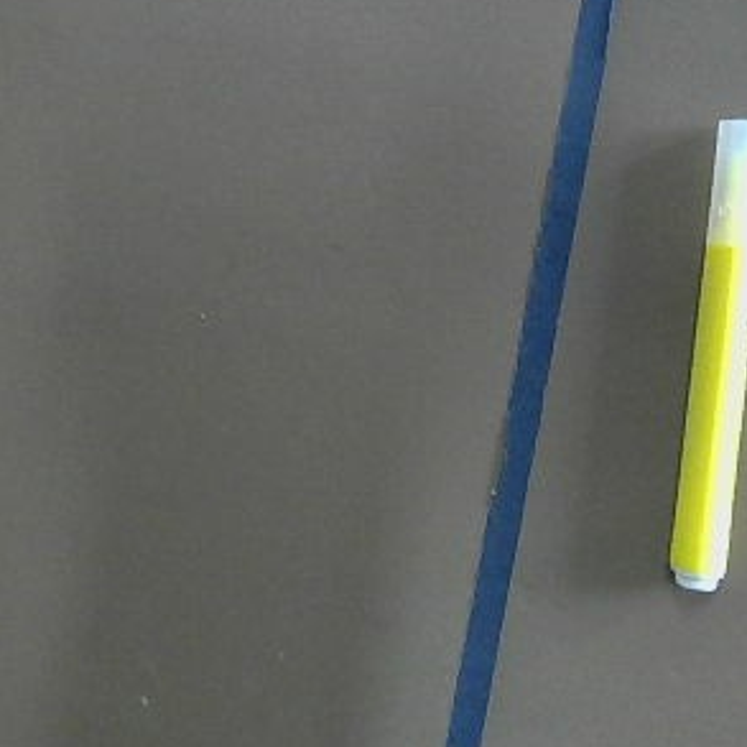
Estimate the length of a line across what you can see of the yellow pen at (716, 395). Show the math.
Real span ≈ 13.2 cm
Opposite edges: (695, 590), (746, 121)
Apparent span = √((746 − 695)² + (590 − 121)²) = 472 px
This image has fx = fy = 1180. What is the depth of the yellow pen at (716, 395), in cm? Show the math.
Distance = focal length × real span / apparent span = 1180 × 13.2 / 472 = 33.0 cm
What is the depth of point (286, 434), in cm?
34.3
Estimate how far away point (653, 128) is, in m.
0.34
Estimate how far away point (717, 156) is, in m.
0.33
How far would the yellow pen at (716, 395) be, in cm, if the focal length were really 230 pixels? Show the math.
Distance = focal length × real span / apparent span = 230 × 13.2 / 472 = 6.4 cm
